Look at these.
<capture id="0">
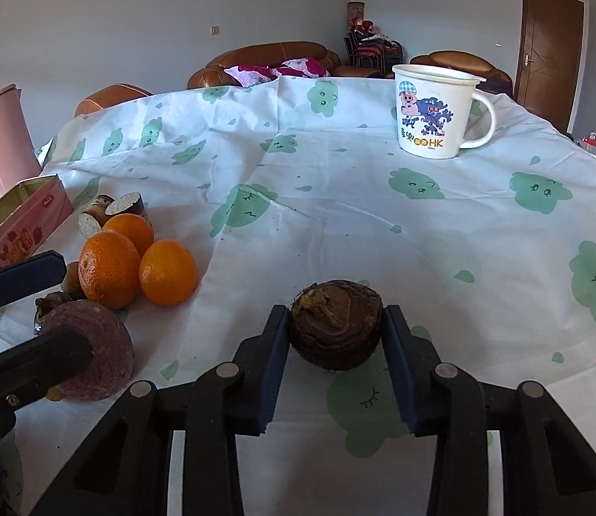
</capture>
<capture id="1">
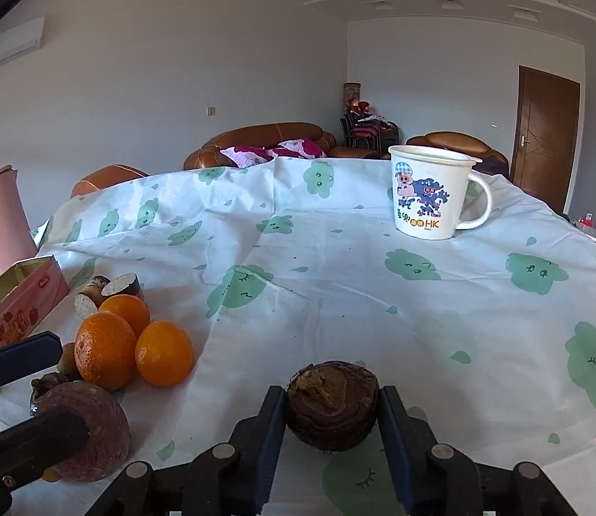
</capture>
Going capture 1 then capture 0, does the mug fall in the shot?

no

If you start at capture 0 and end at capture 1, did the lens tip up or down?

up

